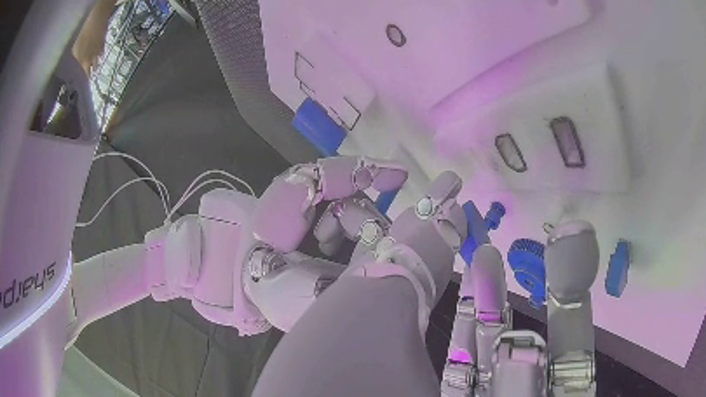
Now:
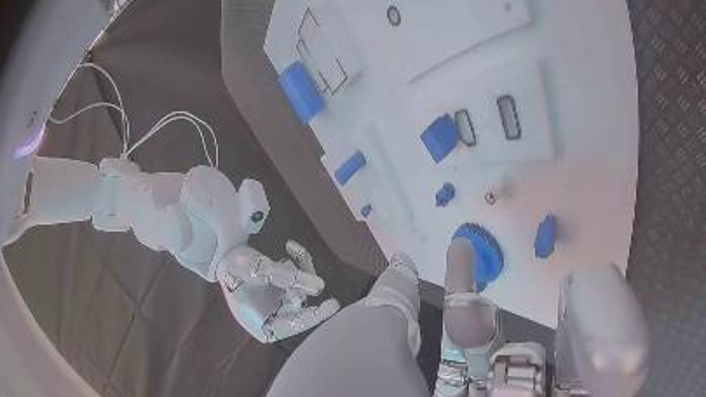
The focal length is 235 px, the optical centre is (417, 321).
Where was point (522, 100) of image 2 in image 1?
[583, 120]
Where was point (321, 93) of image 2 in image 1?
[340, 127]
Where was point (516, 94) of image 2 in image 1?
[576, 115]
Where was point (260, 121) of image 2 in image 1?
[289, 158]
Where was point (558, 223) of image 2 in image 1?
[633, 249]
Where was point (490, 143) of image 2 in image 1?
[544, 168]
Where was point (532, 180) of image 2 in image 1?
[600, 205]
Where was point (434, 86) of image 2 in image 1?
[465, 108]
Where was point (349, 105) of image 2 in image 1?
[372, 137]
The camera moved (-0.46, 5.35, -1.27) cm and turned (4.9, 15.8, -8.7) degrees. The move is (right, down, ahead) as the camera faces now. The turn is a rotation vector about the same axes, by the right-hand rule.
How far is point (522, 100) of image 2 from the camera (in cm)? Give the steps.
Same point in image 1: (583, 120)
Lens distortion: too large to triangulate
Depth: about 10.9 cm
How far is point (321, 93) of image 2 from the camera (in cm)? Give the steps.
Same point in image 1: (340, 127)
Lens distortion: too large to triangulate
Depth: about 21.9 cm
